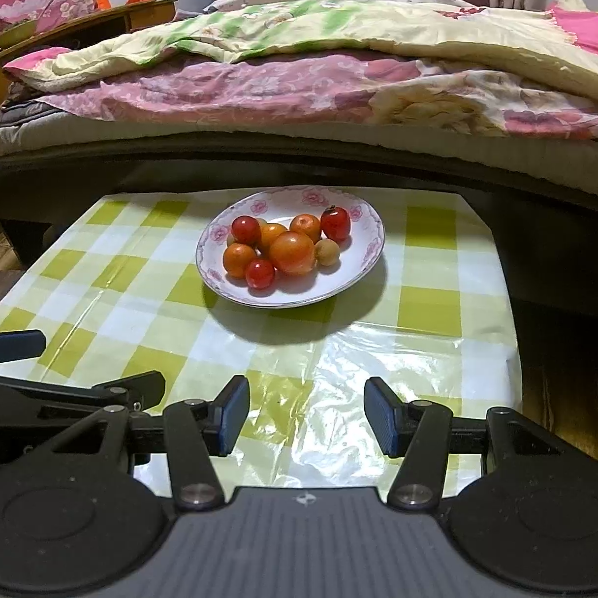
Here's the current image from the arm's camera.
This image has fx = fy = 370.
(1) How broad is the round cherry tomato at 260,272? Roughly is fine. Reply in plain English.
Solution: Roughly 27mm.
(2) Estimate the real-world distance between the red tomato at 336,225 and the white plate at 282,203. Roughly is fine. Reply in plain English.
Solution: Roughly 87mm in a straight line.
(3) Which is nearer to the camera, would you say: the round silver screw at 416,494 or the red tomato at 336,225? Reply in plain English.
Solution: The round silver screw, I think.
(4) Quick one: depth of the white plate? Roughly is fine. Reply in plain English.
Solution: It's roughly 403mm from the lens.
